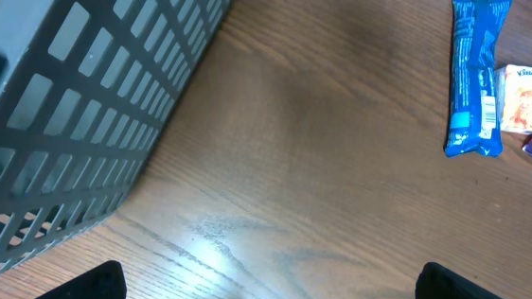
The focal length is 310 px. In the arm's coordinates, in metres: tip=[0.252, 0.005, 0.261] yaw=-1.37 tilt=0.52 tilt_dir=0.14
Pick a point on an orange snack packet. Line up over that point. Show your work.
Orange snack packet: at (523, 81)
Going straight down, the gripper lands at: (260, 214)
Gap right in the picture ≈ 0.302 m
Gap up in the picture ≈ 0.156 m
Picture right, in the arm's axes = (cos(yaw), sin(yaw)) = (cos(-1.37), sin(-1.37)) = (0.199, -0.980)
Picture up, in the arm's axes = (-sin(yaw), cos(yaw)) = (0.980, 0.199)
Move = gap right × picture right + gap up × picture up = 0.302 × (0.199, -0.980) + 0.156 × (0.980, 0.199) = (0.213, -0.265) m
Target = tip + move = (0.252, 0.005) + (0.213, -0.265) = (0.465, -0.260) m
Distance to move = √(0.213² + (-0.265)²) = 0.340 m
Lined up before the move (within 0.02 m)? 0.340 ≥ 0.02, so no
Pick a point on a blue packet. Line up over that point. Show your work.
Blue packet: at (480, 14)
Going straight down, the gripper lands at: (260, 214)
Gap right in the picture ≈ 0.256 m
Gap up in the picture ≈ 0.237 m
Picture right, in the arm's axes = (cos(yaw), sin(yaw)) = (cos(-1.37), sin(-1.37)) = (0.199, -0.980)
Picture up, in the arm's axes = (-sin(yaw), cos(yaw)) = (0.980, 0.199)
Move = gap right × picture right + gap up × picture up = 0.256 × (0.199, -0.980) + 0.237 × (0.980, 0.199) = (0.283, -0.204) m
Target = tip + move = (0.252, 0.005) + (0.283, -0.204) = (0.535, -0.199) m
Distance to move = √(0.283² + (-0.204)²) = 0.349 m
Lined up before the move (within 0.02 m)? 0.349 ≥ 0.02, so no
